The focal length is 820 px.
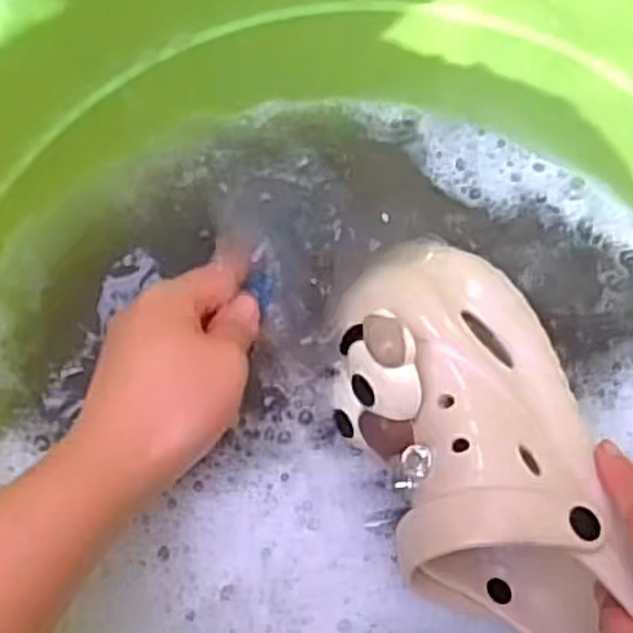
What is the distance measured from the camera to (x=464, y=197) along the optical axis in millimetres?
420

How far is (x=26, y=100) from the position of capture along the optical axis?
327 mm

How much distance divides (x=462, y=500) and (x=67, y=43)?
22.6 cm

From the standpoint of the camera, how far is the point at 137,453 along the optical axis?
0.30 m

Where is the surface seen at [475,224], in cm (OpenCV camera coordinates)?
(7.9, -4.2, 41.7)

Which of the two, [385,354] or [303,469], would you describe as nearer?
[385,354]

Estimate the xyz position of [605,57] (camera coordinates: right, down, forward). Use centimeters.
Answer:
(12.1, -10.3, 36.2)

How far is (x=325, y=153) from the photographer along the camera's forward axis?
1.378 feet

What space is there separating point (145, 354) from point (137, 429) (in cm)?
3.5

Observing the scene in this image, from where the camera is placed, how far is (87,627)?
364 mm

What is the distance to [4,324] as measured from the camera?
37.6 cm

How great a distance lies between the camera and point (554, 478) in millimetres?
337

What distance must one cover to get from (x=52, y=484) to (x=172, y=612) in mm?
127

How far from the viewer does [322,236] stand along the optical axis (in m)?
0.41

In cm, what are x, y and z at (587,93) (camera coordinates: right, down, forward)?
(12.0, -9.4, 38.3)

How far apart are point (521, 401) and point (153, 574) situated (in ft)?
0.61

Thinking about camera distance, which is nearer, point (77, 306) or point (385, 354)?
point (385, 354)

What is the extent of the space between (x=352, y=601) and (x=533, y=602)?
0.09m

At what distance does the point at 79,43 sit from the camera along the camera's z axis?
32.3cm

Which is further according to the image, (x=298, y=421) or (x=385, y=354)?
(x=298, y=421)

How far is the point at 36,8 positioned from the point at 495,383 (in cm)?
22.3
